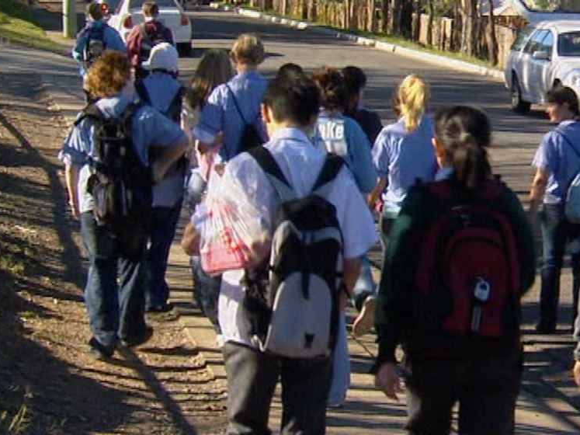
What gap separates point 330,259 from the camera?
8.53m

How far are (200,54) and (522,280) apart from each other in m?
48.3

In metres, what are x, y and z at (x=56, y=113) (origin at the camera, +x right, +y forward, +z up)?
(-3.30, 34.92, 1.47)

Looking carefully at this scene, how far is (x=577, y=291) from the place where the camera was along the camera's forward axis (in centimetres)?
1633

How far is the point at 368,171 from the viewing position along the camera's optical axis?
14.2 metres

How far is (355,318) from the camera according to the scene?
1616 cm

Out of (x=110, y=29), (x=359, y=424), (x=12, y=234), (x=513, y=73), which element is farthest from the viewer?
(x=513, y=73)

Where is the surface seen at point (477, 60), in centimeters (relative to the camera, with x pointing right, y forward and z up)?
(468, 6165, 390)

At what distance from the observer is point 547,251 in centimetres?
1639

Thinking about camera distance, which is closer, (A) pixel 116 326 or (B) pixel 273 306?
(B) pixel 273 306

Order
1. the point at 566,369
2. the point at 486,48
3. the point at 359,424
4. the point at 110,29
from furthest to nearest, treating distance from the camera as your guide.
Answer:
1. the point at 486,48
2. the point at 110,29
3. the point at 566,369
4. the point at 359,424

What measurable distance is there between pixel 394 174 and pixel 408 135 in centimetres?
25

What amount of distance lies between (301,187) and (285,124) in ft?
0.91

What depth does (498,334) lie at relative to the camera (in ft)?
27.4

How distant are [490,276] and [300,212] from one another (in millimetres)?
701

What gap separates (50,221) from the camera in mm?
21392

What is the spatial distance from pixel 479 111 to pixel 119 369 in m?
5.44

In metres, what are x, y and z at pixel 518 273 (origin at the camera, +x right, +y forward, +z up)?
(0.78, 8.49, -0.19)

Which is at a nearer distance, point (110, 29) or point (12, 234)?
point (12, 234)

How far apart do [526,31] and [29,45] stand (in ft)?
52.1

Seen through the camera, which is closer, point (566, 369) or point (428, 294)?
point (428, 294)

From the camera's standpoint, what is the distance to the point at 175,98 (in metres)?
16.4

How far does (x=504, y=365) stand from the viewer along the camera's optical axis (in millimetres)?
8410
